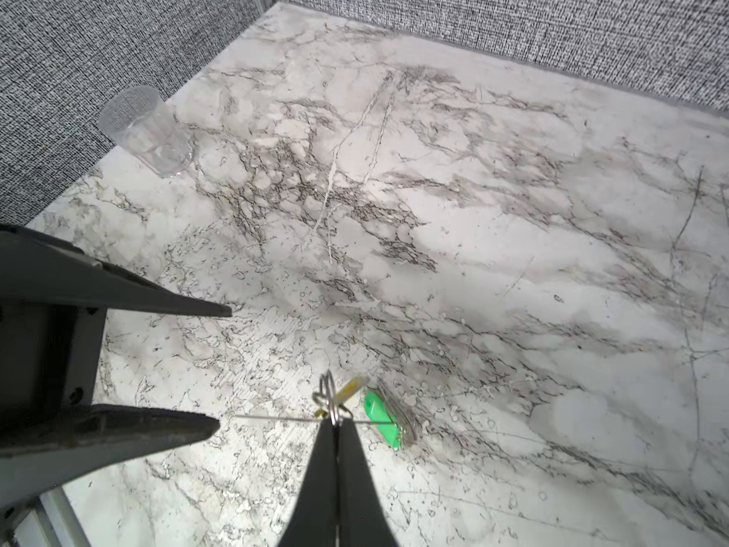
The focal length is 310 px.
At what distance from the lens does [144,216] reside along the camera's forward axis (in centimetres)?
41.0

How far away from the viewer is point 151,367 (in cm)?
32.2

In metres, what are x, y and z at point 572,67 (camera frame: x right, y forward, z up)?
(0.284, 0.437, 0.267)

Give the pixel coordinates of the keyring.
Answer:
(331, 402)

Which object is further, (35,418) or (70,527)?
(70,527)

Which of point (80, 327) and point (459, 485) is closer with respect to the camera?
point (80, 327)

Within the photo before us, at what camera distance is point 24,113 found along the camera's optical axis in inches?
16.61

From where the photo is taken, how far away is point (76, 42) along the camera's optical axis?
1.420ft

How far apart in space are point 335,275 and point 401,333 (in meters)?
0.093

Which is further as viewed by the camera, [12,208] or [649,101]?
[12,208]

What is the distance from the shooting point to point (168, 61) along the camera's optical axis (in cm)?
54.7

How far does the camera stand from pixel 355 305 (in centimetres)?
32.4

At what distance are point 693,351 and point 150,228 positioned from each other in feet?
1.939

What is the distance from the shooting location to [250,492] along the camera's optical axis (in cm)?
26.8

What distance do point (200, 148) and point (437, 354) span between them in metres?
0.438

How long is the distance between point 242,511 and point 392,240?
0.277m

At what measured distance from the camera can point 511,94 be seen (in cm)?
41.5

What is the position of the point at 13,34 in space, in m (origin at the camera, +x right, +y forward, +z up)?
(-0.493, 0.378, 0.314)
